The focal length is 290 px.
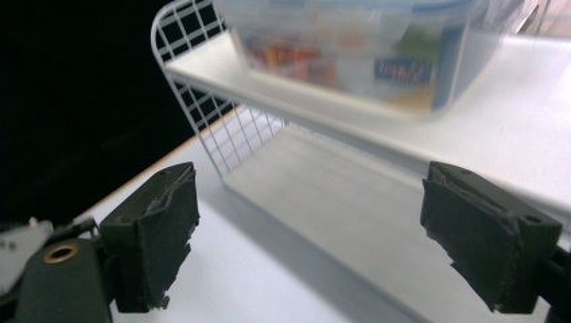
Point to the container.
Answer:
[350,46]

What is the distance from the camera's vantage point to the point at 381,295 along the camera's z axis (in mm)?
297

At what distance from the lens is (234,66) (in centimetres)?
28.6

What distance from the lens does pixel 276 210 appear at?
1.264ft

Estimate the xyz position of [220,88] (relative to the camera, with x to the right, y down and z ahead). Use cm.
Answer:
(-6.0, -6.7, 27.0)

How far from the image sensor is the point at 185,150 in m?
0.555

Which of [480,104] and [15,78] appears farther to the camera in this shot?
[15,78]

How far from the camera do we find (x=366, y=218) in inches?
13.63

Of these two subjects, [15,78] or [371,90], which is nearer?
[371,90]

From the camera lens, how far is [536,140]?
0.476 feet

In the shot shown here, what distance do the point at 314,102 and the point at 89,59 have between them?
1.105m

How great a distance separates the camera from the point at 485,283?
71 millimetres

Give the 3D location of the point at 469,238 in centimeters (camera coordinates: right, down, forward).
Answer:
(4.7, 2.0, 7.5)

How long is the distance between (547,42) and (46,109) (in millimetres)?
1265

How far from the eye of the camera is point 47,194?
3.499 feet

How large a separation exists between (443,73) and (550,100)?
0.068 metres

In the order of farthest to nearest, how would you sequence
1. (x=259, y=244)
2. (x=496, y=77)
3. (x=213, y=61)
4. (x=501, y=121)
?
(x=259, y=244) > (x=213, y=61) > (x=496, y=77) > (x=501, y=121)

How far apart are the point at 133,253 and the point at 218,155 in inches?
18.14
